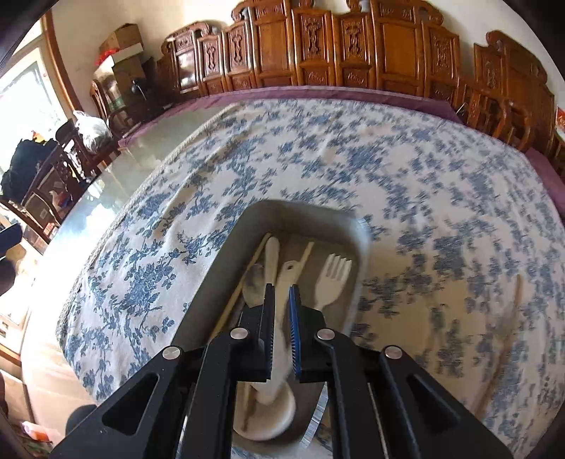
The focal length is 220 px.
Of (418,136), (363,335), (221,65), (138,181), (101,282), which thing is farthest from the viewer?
(221,65)

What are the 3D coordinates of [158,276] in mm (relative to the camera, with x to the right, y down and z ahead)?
(-159, 50, 248)

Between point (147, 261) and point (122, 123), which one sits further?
point (122, 123)

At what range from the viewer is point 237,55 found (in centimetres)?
99.1

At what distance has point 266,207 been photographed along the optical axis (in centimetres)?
21.9

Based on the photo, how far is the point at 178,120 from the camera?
64.3 cm

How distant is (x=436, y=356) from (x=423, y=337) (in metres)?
0.026

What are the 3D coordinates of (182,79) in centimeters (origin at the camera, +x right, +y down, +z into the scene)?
(-75.2, -121.4, 120.6)

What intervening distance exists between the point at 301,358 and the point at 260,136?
436mm

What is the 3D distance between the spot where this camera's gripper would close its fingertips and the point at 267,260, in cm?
9.5

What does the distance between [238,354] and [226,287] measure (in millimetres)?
135

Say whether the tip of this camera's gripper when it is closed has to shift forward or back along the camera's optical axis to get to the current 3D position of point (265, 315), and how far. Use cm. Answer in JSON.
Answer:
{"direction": "back", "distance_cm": 3.6}

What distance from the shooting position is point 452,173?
0.277m

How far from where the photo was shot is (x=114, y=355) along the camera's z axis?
185mm

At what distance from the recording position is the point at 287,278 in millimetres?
206

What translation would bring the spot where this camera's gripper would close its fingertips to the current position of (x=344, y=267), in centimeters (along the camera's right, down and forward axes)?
(5.9, -0.9, 7.1)

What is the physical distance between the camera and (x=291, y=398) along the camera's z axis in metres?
0.133

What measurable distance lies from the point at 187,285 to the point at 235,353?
0.190m

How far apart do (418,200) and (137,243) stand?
1.393 feet

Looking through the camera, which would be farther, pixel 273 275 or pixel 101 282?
pixel 101 282

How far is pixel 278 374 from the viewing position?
0.477ft

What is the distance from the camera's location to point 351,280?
0.676 feet

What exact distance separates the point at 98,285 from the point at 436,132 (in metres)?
0.738

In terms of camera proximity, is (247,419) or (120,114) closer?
(247,419)

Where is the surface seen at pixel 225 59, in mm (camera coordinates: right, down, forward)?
(-363, -1168, 1027)

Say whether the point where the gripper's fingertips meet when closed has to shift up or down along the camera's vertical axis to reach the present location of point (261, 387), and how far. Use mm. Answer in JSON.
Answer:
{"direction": "down", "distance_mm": 80}

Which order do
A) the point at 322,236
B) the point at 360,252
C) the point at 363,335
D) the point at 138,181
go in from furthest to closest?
the point at 138,181, the point at 322,236, the point at 360,252, the point at 363,335
